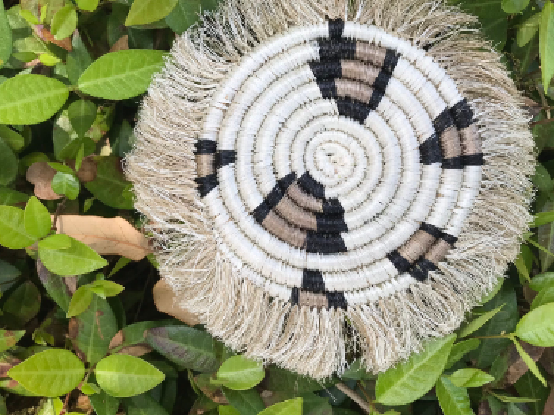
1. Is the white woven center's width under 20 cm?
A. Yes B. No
A.
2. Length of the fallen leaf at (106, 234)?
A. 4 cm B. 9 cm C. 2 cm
A.
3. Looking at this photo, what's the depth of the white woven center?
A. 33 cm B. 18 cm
A.
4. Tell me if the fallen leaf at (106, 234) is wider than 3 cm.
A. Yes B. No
B.
